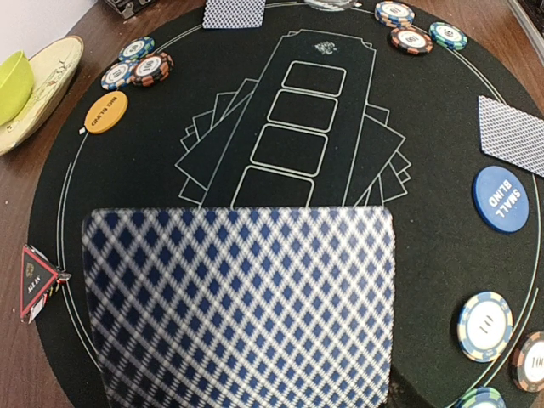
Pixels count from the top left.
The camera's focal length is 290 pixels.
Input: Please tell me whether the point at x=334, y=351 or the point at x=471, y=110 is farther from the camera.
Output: point at x=471, y=110
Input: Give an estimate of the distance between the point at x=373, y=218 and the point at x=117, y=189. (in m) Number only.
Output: 0.196
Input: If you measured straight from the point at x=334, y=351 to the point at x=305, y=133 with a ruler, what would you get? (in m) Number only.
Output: 0.160
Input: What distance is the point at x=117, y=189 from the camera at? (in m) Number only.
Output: 0.193
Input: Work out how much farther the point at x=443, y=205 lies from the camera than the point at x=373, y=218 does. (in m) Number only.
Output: 0.102
